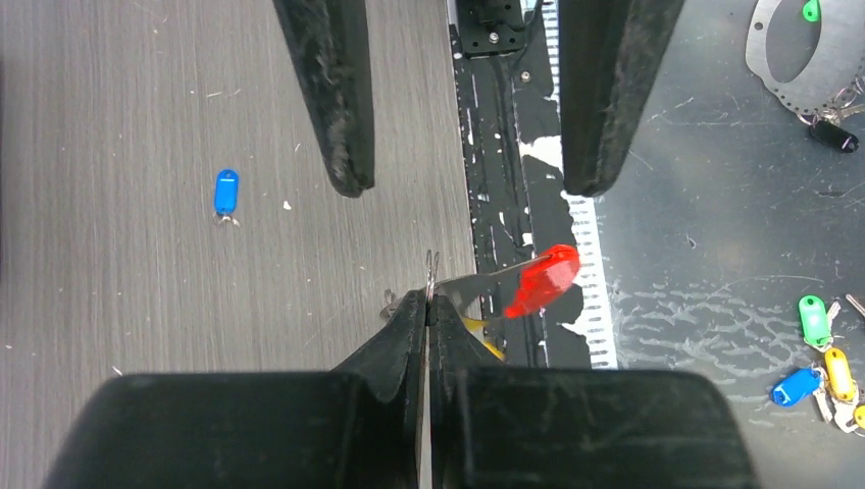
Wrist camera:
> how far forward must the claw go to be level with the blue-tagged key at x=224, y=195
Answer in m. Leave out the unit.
0.259
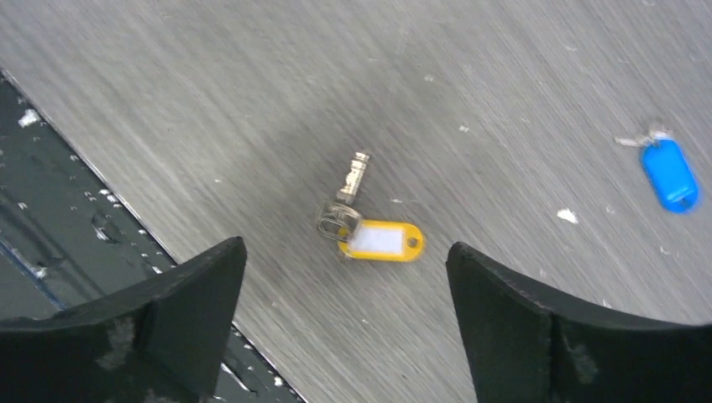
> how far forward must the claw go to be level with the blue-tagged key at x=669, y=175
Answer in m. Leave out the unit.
0.070
